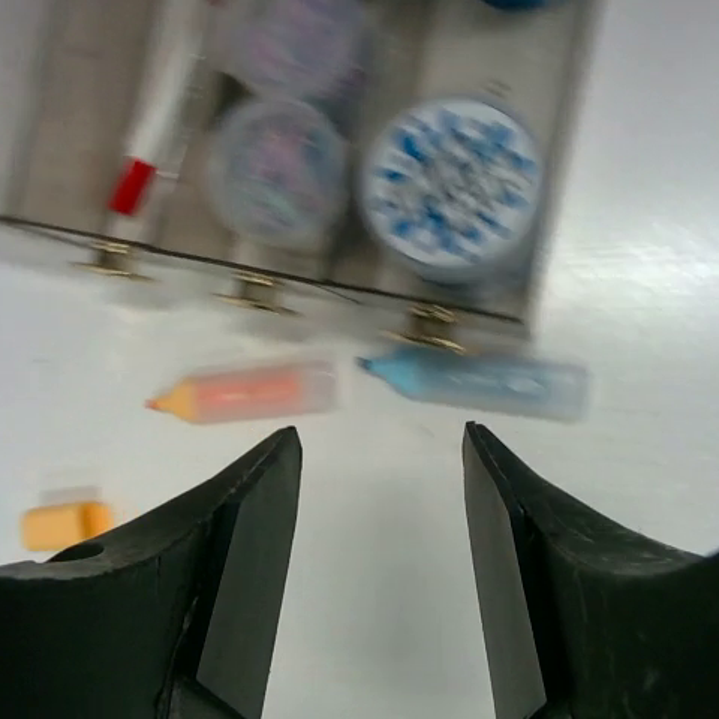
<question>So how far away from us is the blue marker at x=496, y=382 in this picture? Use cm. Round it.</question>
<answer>around 25 centimetres</answer>
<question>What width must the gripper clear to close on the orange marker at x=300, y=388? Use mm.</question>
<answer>around 24 millimetres</answer>
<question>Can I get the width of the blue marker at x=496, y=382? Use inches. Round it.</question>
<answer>around 1 inch</answer>
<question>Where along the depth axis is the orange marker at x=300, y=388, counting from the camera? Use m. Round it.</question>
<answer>around 0.28 metres</answer>
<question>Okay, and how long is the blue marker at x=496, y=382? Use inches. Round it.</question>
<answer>around 4 inches</answer>
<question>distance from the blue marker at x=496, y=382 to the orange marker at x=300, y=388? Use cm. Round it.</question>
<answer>around 9 centimetres</answer>
